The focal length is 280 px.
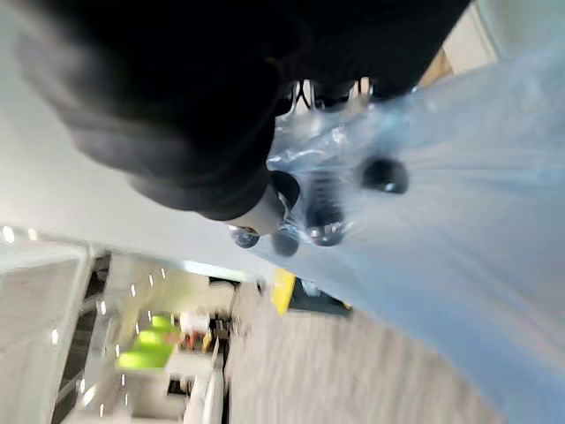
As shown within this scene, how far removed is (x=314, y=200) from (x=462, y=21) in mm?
343

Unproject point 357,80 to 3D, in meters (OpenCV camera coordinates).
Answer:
(0.027, -0.045, 0.087)

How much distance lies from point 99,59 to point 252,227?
0.263 ft

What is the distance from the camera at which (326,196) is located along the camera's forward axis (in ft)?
0.466

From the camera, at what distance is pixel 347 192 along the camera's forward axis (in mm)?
147

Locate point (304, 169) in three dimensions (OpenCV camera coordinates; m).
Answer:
(0.018, -0.029, 0.142)

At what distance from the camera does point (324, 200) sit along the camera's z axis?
0.141 meters

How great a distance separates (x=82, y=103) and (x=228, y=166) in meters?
0.029

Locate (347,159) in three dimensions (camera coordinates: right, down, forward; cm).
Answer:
(4.0, -3.4, 14.3)

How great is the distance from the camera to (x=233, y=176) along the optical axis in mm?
70

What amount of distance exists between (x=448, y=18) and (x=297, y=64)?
45 mm

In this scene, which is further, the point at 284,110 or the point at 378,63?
the point at 284,110

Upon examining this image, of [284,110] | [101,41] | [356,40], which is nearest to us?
[101,41]

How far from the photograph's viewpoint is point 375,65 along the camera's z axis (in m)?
0.078

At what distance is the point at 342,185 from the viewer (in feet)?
0.476

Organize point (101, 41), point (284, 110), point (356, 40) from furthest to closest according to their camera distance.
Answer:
point (284, 110)
point (356, 40)
point (101, 41)

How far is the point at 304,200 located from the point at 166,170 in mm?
88

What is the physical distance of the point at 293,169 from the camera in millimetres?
142

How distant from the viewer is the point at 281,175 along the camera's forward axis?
4.85 inches

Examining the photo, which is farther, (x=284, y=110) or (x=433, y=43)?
(x=284, y=110)

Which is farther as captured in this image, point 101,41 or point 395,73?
point 395,73

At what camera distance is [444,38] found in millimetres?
82

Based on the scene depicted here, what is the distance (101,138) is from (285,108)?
0.273 feet
